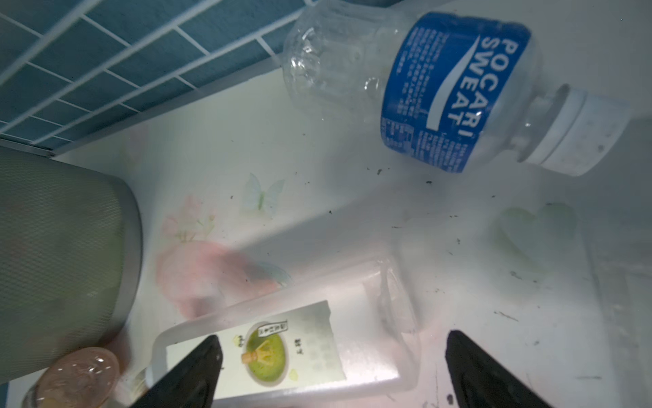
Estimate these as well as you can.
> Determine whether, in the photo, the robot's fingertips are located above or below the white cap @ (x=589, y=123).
below
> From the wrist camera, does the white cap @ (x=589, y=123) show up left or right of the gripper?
right
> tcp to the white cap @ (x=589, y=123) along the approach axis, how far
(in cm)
3.3
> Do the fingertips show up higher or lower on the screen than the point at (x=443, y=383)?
higher
